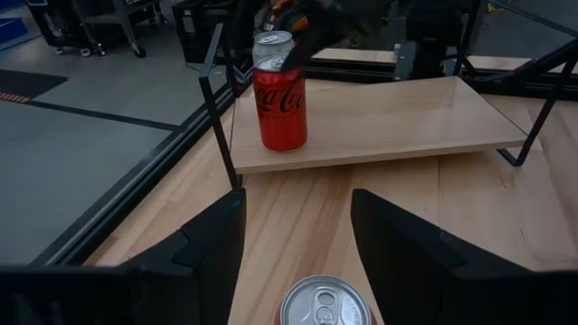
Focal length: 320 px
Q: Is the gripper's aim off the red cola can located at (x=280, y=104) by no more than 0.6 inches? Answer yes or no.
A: no
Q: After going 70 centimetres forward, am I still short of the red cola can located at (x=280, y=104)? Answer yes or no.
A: no
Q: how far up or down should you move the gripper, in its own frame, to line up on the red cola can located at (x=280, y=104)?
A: 1.2 inches down
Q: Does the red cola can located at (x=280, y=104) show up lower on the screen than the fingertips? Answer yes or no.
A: no
